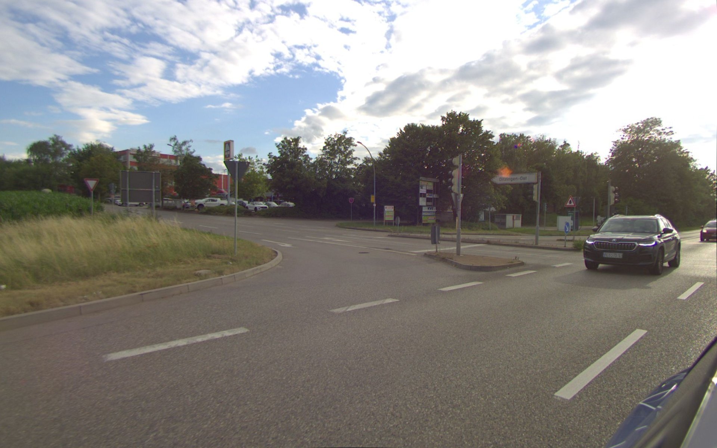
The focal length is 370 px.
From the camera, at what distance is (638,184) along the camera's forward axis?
57.1 m

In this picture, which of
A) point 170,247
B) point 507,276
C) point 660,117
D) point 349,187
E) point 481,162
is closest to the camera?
point 507,276

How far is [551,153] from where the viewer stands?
69.0 meters

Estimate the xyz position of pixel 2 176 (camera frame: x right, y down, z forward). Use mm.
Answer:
(-66811, -7902, 70608)

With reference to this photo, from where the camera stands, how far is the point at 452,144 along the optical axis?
40919 mm

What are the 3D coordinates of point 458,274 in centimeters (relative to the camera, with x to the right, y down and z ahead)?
(287, 144, 1016)

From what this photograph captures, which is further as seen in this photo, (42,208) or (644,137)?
(644,137)

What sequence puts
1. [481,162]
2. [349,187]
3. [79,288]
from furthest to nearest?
[349,187]
[481,162]
[79,288]

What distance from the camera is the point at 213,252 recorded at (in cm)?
1189

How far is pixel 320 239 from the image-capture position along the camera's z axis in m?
22.6

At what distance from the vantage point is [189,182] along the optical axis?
161 ft

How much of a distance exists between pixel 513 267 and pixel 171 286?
9.47 metres

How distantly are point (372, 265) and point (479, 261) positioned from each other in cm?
340

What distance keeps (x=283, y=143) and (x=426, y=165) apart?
23.6 m

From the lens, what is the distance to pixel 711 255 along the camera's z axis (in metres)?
15.0

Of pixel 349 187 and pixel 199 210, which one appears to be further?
pixel 349 187

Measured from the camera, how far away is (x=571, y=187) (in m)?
65.6

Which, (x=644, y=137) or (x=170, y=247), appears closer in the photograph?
(x=170, y=247)

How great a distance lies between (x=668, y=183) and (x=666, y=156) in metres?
4.30

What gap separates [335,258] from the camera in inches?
544

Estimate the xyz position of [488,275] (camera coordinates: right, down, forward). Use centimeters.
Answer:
(359, 144, 987)

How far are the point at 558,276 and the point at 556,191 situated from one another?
5994 centimetres

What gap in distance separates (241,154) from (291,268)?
2394 inches
